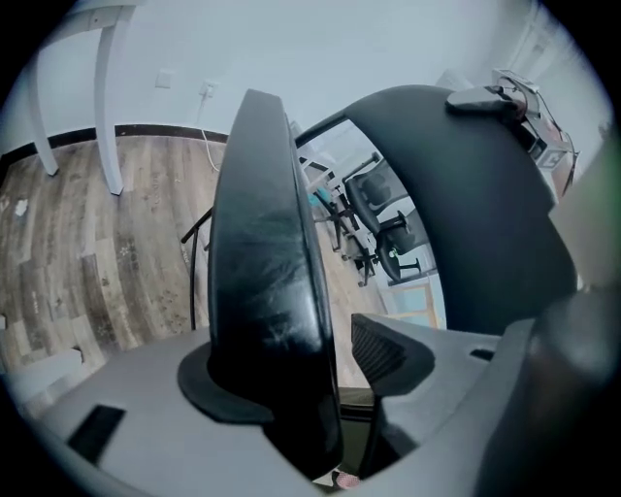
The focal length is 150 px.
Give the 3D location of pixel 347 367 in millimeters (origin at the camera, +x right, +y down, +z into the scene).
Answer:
(350, 1081, 1059)

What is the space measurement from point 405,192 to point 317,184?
3.406 ft

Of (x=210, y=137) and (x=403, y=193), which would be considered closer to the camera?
(x=210, y=137)

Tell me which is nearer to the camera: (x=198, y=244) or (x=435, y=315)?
(x=198, y=244)

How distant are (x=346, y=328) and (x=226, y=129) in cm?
192.6

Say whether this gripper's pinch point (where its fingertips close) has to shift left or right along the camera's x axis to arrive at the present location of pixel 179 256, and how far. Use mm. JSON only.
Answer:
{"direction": "left", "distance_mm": 601}

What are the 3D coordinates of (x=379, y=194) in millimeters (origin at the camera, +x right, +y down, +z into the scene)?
(780, -562, 1462)

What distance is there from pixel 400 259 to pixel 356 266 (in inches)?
25.64

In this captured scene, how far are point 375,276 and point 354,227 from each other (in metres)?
0.836

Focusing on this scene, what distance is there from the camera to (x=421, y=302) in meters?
1.972

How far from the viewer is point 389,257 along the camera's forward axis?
142.7 cm

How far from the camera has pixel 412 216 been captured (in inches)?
57.65

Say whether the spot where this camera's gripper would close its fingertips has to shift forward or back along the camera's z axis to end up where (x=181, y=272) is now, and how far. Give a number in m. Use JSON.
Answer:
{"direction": "forward", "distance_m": 0.426}

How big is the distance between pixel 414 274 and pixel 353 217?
1.300 meters

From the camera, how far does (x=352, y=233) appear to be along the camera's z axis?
1.830 m

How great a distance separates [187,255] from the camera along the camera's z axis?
57.8 cm

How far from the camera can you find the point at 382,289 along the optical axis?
2168 mm

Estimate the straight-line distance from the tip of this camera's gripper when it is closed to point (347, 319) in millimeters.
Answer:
1403

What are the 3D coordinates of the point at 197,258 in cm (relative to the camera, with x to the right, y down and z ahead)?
(-53.7, 6.2, 61.0)

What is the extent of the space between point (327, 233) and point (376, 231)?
1.754ft

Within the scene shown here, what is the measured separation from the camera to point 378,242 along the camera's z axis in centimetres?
142.2

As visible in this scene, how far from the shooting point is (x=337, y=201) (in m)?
2.017

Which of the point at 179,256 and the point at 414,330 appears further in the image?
the point at 179,256

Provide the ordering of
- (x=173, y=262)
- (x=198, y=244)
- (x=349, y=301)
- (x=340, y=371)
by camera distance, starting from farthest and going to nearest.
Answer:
(x=349, y=301), (x=340, y=371), (x=198, y=244), (x=173, y=262)

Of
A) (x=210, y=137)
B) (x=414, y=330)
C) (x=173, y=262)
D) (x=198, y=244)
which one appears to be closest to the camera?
(x=414, y=330)

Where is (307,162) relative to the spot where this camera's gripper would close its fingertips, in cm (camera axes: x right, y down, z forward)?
(-1.8, -70.2, 93.8)

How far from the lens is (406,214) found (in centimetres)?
161.7
